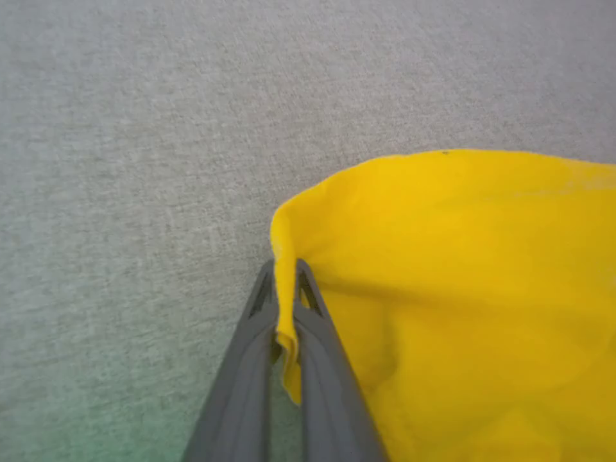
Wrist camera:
Operator: I'd like to know which is nearer the camera: point <142, 310> or the garment near <464, 289>.
Robot: point <142, 310>
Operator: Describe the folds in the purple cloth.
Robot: The cloth in view is yellow rather than purple, and it has a few soft folds.
Operator: How far is point <99, 30> from where the picture was taken, in m?
Robot: 0.133
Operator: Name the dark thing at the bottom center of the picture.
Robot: Gripper fingers
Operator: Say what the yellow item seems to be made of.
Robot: Thin fabric
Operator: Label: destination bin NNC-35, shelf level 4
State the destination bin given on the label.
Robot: The destination bin is NNC-35.
